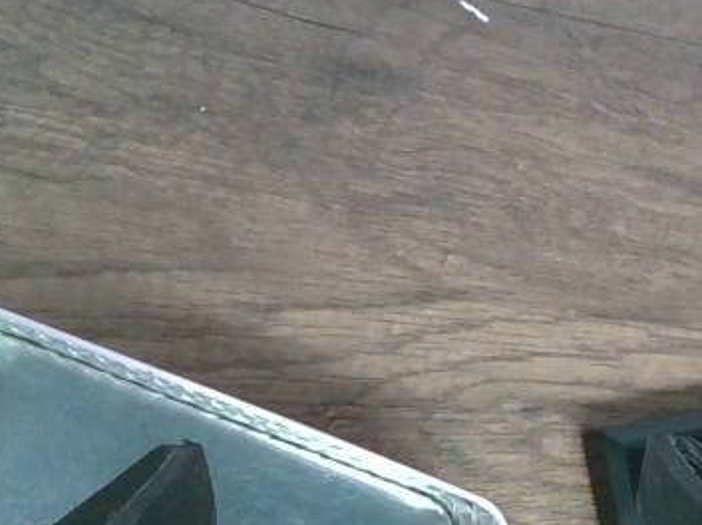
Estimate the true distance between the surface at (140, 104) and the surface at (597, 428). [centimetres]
20.4
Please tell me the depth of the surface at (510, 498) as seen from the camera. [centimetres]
27.4
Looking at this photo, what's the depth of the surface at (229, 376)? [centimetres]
26.4
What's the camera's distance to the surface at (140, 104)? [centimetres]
28.0
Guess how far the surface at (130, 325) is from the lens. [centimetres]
26.1
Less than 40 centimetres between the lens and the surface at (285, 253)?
yes
